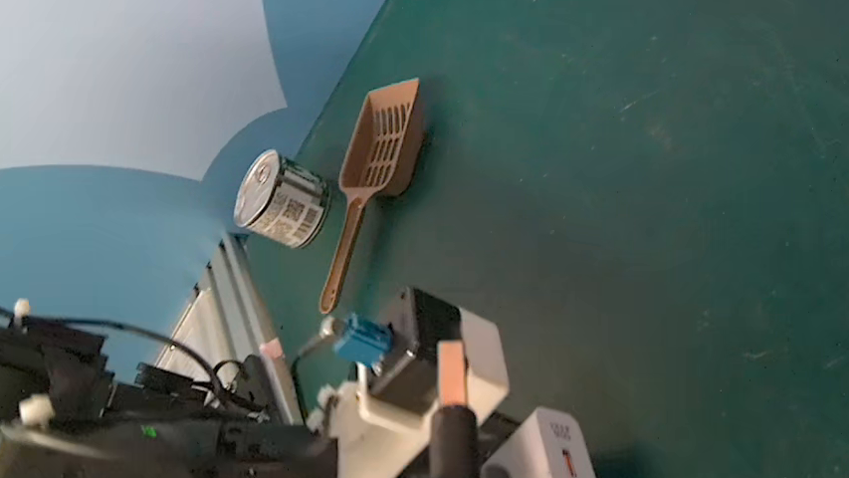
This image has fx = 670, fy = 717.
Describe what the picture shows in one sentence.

A brown slotted scoop and a small can with a printed label lie on a green surface, with parts of robotic equipment in the foreground.

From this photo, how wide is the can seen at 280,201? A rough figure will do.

around 9 cm

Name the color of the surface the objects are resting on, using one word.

Green

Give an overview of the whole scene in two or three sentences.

The view is tilted, showing a scuffed work surface with a brown slotted scoop beside a metal-topped can. Robotic hardware with cables, black and white parts and a blue connector fills the lower part of the view. Behind the surface is a blue and pale grey backdrop with curved shapes.

